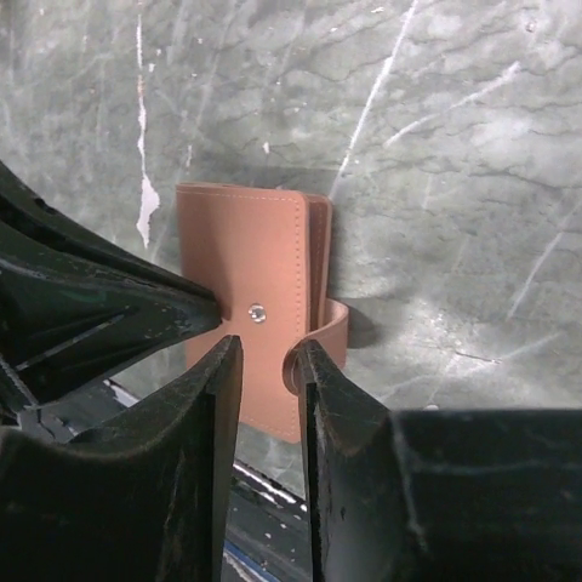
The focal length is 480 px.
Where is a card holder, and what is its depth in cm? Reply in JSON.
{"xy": [252, 243], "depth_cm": 19.0}
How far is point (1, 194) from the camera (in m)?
0.168
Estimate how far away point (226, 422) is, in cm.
10.8
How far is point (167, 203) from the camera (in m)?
0.244
